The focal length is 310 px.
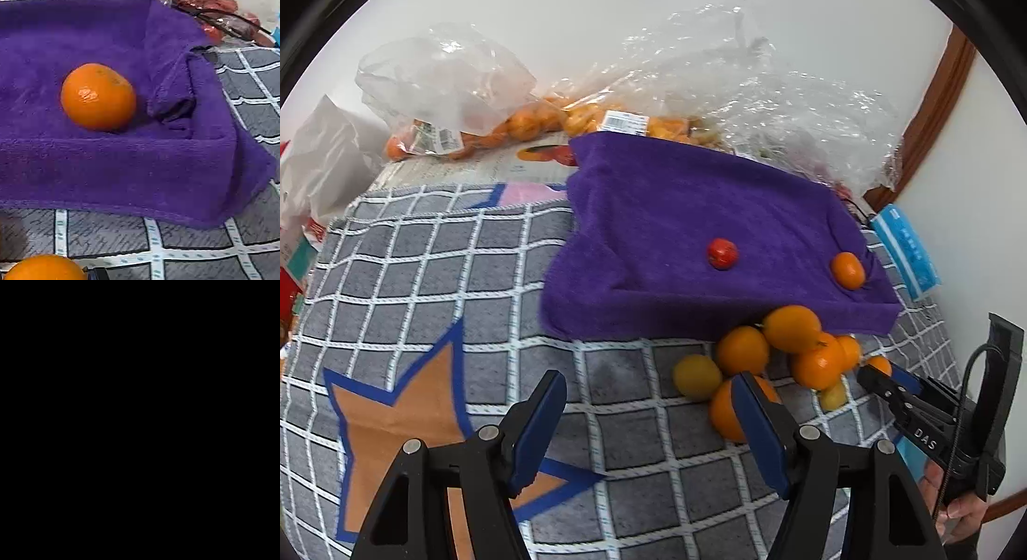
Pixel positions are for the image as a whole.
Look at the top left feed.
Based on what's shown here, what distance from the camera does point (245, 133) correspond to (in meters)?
0.188

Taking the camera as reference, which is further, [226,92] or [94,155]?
[226,92]

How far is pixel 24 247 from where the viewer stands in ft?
0.421

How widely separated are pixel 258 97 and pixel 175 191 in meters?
0.139

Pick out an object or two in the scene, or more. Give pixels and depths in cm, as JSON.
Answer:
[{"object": "purple towel", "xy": [8, 115], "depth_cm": 18.6}]

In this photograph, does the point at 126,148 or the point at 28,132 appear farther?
the point at 28,132

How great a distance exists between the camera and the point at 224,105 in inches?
6.61

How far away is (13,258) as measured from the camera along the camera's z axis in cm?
12.4

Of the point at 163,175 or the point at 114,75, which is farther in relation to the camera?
the point at 114,75

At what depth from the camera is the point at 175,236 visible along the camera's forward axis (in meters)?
0.139

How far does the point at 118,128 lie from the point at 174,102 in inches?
1.36

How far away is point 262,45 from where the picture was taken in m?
0.303

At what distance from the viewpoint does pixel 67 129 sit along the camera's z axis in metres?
0.180

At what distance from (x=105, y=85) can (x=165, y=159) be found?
0.058 meters

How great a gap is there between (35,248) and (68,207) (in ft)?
0.081

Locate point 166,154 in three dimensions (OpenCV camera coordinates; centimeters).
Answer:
(1.2, 0.6, 13.6)

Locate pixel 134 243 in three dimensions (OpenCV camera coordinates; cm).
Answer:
(-0.1, 4.5, 13.4)

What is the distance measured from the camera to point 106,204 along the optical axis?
0.142m
